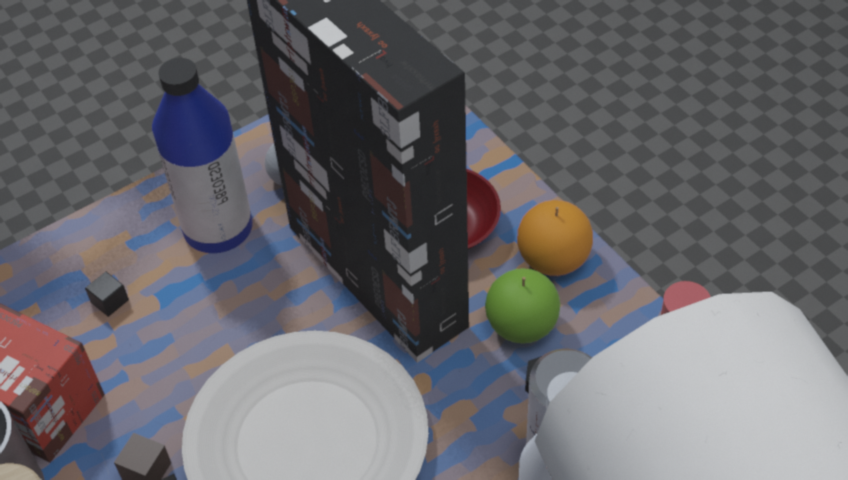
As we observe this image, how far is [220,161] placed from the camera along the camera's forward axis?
3.495ft

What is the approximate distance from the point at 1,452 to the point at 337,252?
0.316 metres

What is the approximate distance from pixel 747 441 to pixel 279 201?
2.789 feet

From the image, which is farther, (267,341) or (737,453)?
(267,341)

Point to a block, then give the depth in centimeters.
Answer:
(142, 459), 98.8 centimeters

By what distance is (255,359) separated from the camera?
3.473 ft

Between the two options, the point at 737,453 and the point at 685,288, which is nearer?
the point at 737,453

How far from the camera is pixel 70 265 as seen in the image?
1.145m

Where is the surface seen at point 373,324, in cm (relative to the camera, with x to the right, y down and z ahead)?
(-4.3, 7.2, 109.3)

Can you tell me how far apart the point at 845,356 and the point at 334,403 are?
1.052 metres

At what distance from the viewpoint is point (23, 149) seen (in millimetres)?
2158

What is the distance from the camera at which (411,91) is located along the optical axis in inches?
33.15

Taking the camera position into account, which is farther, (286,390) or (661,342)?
(286,390)

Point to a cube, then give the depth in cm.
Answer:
[107, 294], 109.4 cm

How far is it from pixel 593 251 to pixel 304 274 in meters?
0.256

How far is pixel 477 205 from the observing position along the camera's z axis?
116.0 cm

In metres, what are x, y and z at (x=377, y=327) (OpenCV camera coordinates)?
(-0.040, 0.074, 1.091)

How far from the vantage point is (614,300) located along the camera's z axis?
3.607 feet

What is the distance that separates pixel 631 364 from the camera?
0.393 meters
